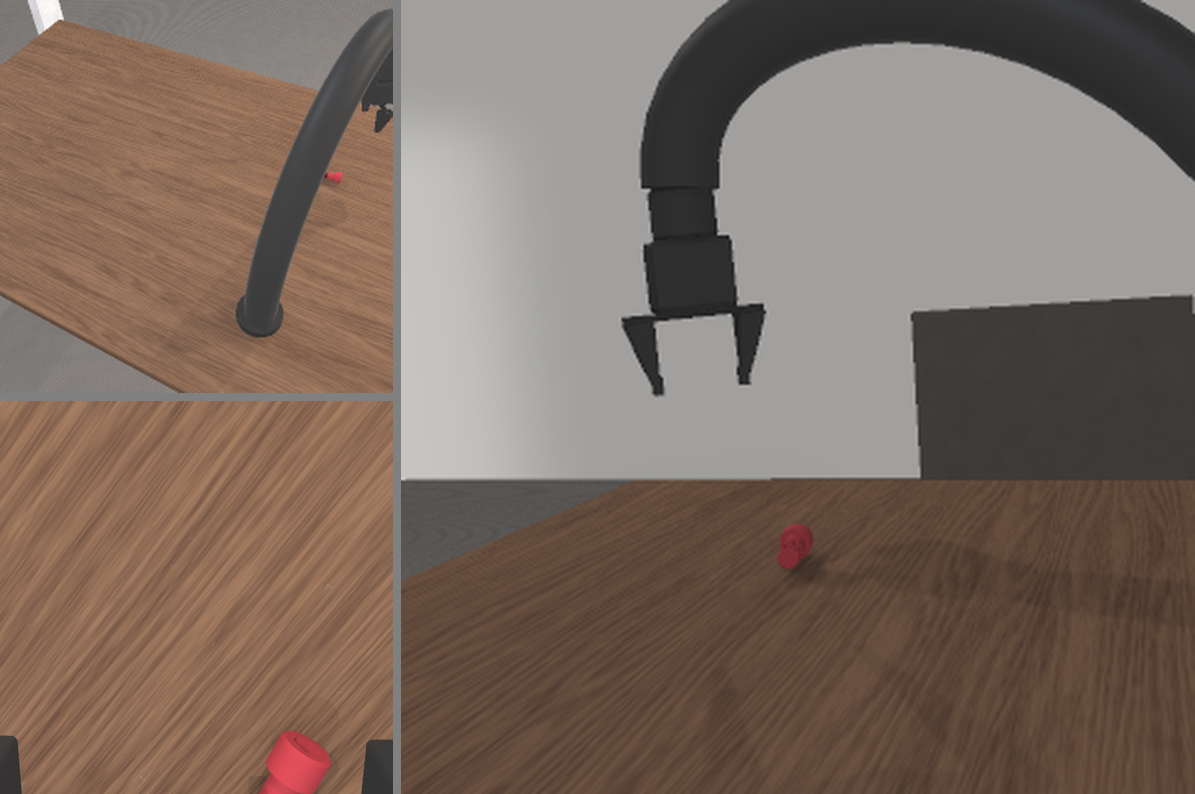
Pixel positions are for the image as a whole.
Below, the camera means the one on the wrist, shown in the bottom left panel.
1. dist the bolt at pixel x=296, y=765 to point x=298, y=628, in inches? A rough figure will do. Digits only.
2
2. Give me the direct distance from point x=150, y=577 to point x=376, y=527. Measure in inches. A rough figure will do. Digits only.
4
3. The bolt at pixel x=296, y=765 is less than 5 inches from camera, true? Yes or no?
No.
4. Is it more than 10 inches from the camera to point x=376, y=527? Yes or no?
No.
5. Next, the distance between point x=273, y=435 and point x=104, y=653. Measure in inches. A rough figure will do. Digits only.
5
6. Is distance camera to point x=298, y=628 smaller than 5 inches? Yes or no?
No.
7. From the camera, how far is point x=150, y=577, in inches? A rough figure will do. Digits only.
9
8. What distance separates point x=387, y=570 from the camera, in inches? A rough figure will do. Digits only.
9
